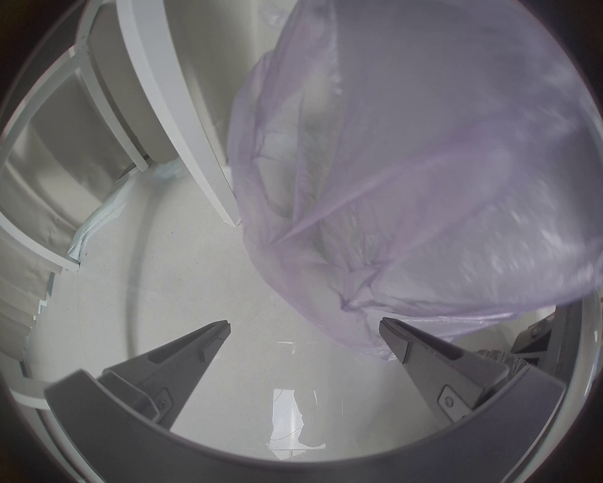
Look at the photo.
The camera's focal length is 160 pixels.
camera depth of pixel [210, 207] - 264 mm.
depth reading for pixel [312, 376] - 164 mm.
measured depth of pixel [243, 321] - 192 mm.
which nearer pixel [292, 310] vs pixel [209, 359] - Pixel [209, 359].
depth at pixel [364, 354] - 172 mm.
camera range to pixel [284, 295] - 206 mm.
